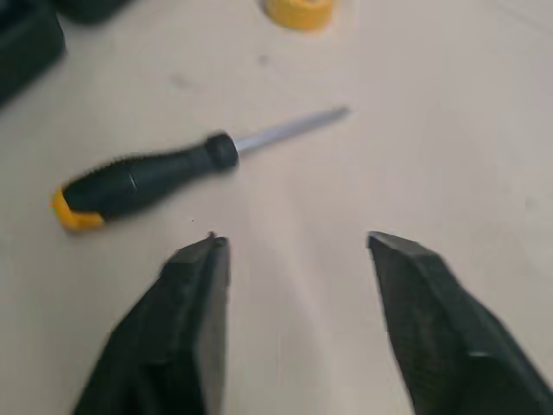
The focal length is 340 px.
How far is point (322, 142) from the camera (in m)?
0.20
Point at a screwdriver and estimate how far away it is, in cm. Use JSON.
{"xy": [163, 177], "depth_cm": 16.9}
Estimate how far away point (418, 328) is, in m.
0.07
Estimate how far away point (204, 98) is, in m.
0.21
